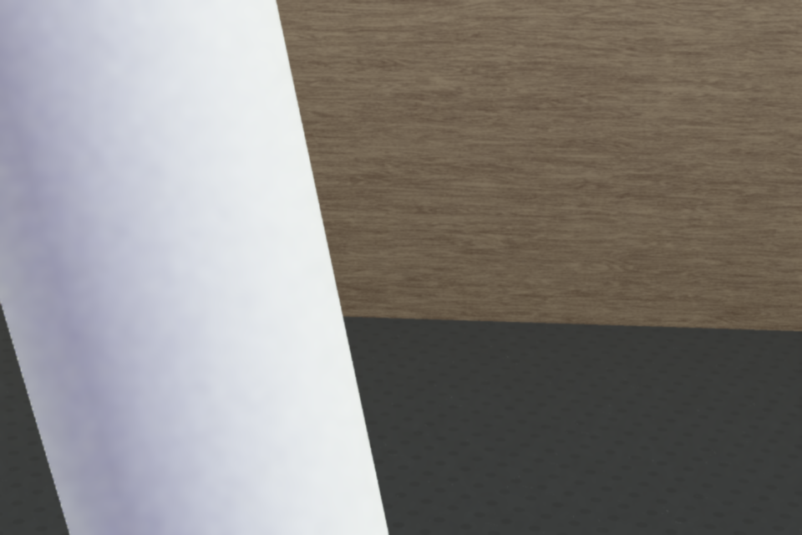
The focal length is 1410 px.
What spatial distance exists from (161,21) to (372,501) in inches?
5.34

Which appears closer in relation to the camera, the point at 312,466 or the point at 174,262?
the point at 174,262

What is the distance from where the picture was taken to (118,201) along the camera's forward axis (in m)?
0.296

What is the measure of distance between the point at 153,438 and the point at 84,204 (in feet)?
0.183

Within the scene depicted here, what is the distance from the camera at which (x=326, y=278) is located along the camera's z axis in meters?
0.339

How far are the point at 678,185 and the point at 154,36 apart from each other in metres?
3.180

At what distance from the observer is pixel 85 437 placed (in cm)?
31.9

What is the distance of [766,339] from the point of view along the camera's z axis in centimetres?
340.1

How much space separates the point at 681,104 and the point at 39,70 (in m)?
3.148

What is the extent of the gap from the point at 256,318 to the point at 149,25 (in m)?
0.069

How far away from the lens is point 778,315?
3458 millimetres

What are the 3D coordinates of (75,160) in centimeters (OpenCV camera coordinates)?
(-6.8, -2.2, 29.3)

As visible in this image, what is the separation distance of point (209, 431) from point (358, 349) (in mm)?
2998

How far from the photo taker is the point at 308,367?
32.8 centimetres

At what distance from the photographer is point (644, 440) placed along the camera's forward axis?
281.6 cm

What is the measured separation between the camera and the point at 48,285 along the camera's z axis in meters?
0.306

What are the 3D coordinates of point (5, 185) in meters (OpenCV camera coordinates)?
(-0.084, -0.017, 0.301)

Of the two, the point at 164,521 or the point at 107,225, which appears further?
the point at 164,521

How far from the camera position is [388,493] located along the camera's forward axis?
257.8 centimetres

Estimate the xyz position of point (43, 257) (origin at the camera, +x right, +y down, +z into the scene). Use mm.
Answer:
(-77, -2, 304)
